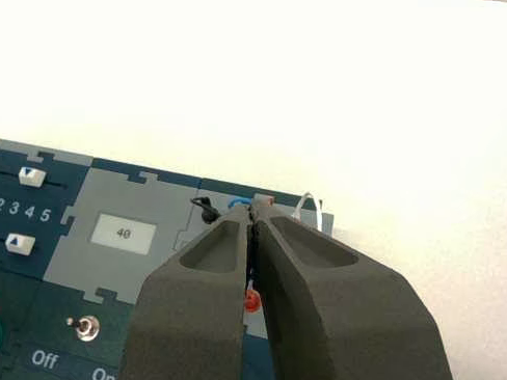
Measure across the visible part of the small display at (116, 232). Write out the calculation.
True size ≈ 4.9 cm
Endpoints: (96, 227), (152, 241)
Size in pixels = √((152 − 96)² + (241 − 227)²) = 58 px
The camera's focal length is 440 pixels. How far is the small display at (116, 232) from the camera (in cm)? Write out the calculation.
Distance from the camera = focal length × true size ÷ size in pixels = 440 × 4.9 ÷ 58 = 37.2 cm
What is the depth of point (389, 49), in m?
0.433
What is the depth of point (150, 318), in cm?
7.1
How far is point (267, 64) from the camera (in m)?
0.437
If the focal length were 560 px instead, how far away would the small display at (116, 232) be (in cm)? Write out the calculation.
Distance from the camera = focal length × true size ÷ size in pixels = 560 × 4.9 ÷ 58 = 47.3 cm
